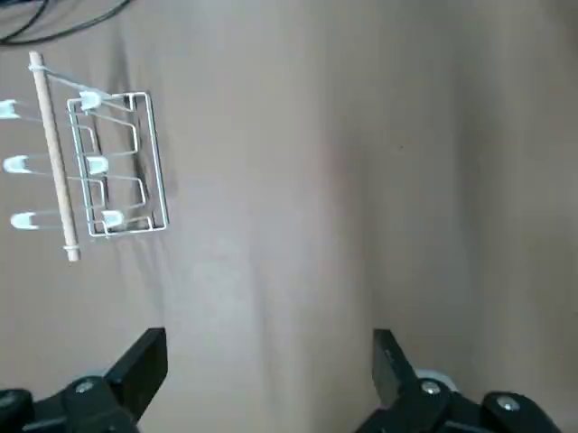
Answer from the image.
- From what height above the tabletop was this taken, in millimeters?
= 606
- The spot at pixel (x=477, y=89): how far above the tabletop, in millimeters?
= 0
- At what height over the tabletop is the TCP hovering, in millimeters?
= 458
